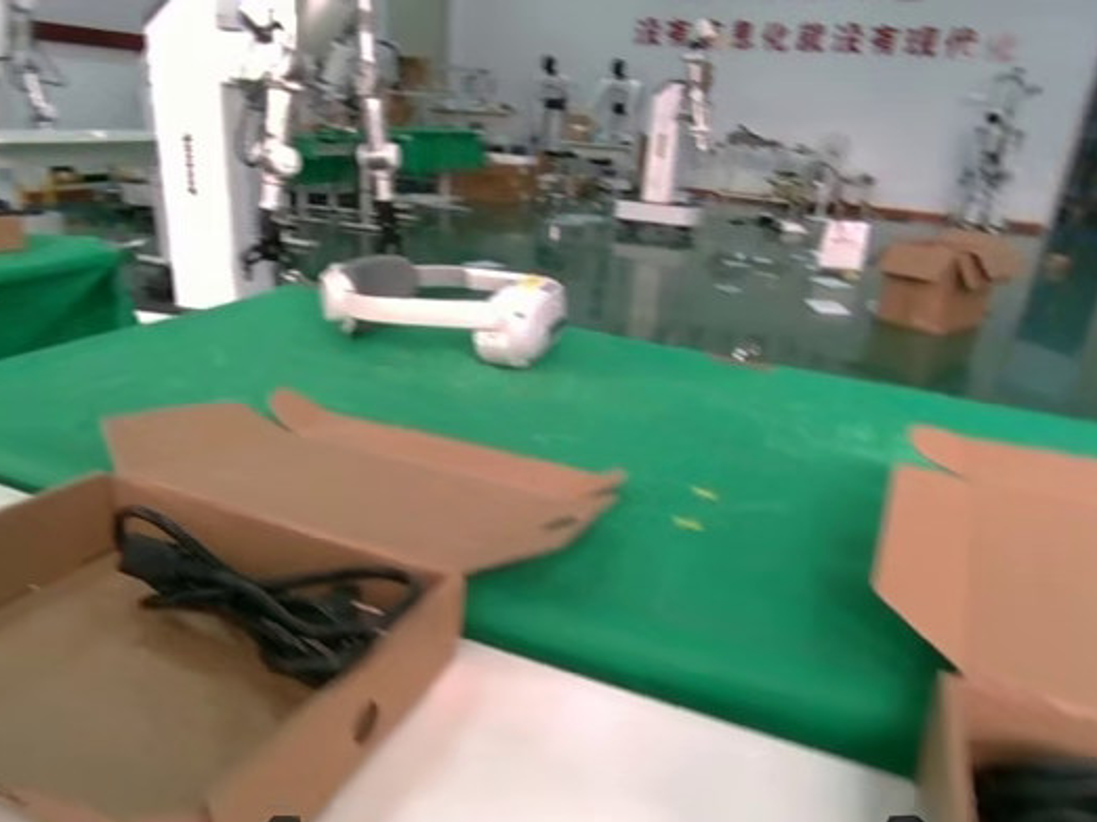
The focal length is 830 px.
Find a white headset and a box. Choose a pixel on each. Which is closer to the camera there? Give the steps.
White headset: pixel (373, 289), depth ≈ 86.6 cm
Box: pixel (139, 730), depth ≈ 36.5 cm
Compare the depths: 36.5 < 86.6
Closer to the camera: box
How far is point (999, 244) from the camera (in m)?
3.537
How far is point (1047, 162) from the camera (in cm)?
579.2
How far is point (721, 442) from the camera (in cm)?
68.9
